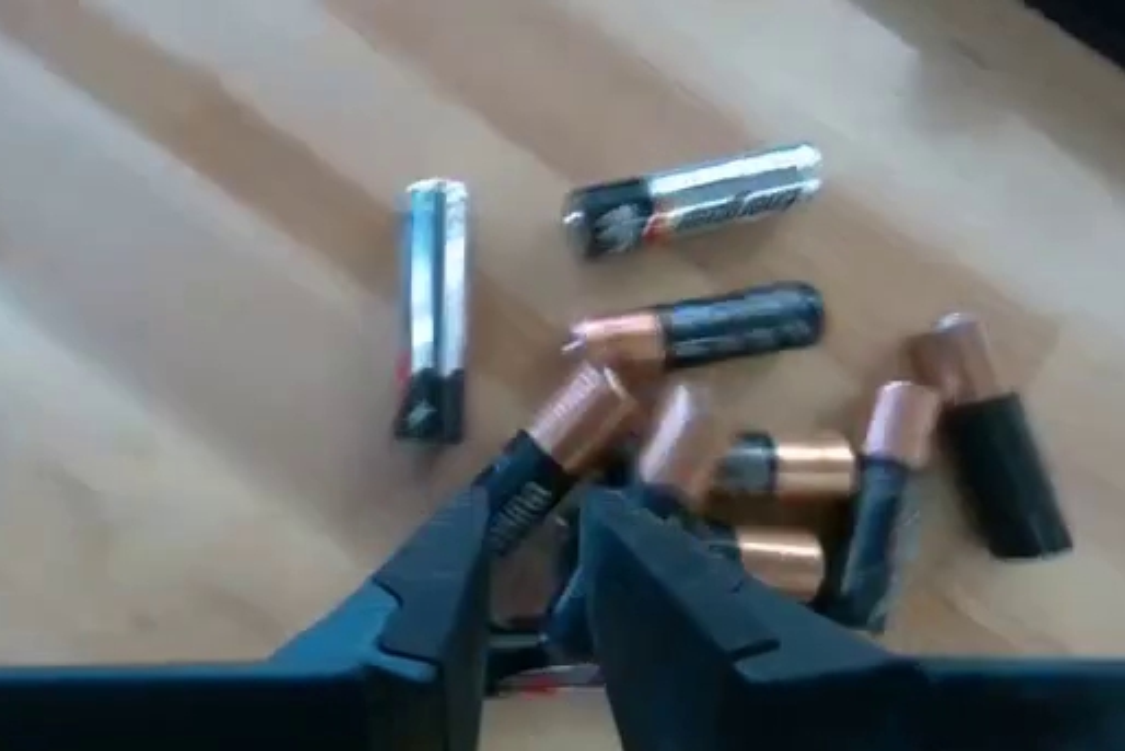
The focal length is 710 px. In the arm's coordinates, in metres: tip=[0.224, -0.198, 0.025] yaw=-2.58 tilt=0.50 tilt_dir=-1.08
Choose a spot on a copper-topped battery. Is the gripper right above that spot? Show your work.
Copper-topped battery: pixel (557, 438)
Spot straight below the gripper: (529, 514)
Gap right in the image: about 0.005 m
Gap up in the image: about 0.014 m
Image right, in the arm's axes = (cos(yaw), sin(yaw)) = (cos(-2.58), sin(-2.58)) = (-0.846, -0.533)
Image up, in the arm's axes = (-sin(yaw), cos(yaw)) = (0.533, -0.846)
Move = gap right * image right + gap up * image up = 0.005 * (-0.846, -0.533) + 0.014 * (0.533, -0.846) = (0.003, -0.015) m
New position = tip + move = (0.224, -0.198) + (0.003, -0.015) = (0.227, -0.213) m
Distance to move = sqrt(0.003^2 + (-0.015)^2) = 0.015 m
Lined up (within 0.02 m)? 0.015 < 0.02, so yes
